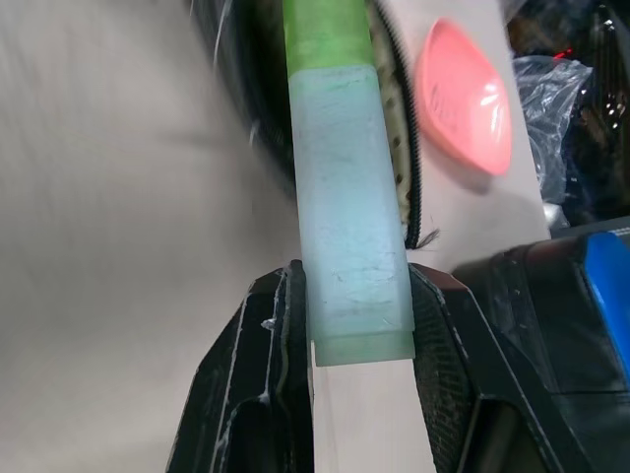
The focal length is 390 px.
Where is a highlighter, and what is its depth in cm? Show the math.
Pixel: (346, 187)
Endpoints: (296, 184), (393, 176)
Size in pixels = sqrt((393 - 296)**2 + (184 - 176)**2) = 97 px
Real size ~ 2.4 cm
Distance from the camera = focal length * real size / size in pixels = 390 * 2.4 / 97 = 9.6 cm
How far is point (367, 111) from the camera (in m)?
0.098
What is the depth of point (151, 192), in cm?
19.5
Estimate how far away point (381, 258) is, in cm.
8.7
